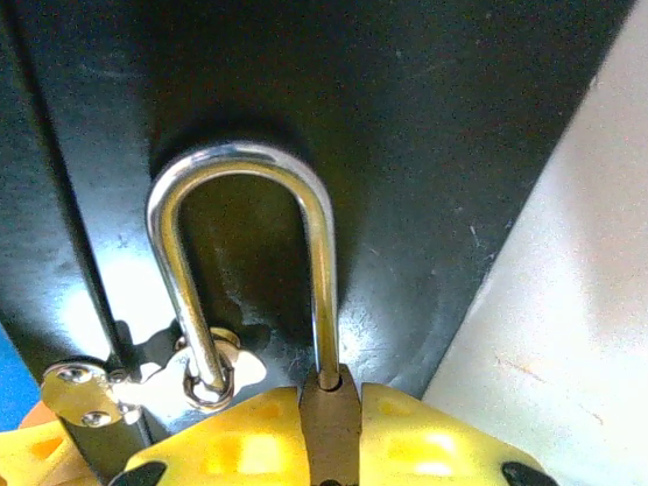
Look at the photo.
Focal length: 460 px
depth from camera for pixel [131, 308]
Answer in cm. -> Along the camera's viewing axis, pixel [131, 308] is 7.6 cm out.
How far is pixel [501, 269] located from pixel [363, 331], in cm? -> In the real scene, pixel [501, 269] and pixel [363, 331] are separated by 2.8 cm, point to point.
What depth would a depth sensor at the camera report for pixel [39, 326], in cm? -> Seen from the camera, pixel [39, 326] lies at a depth of 7.4 cm.
